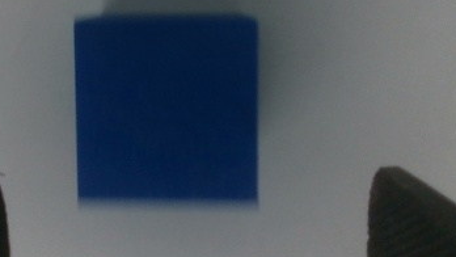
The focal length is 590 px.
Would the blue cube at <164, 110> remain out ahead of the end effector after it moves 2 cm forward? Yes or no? yes
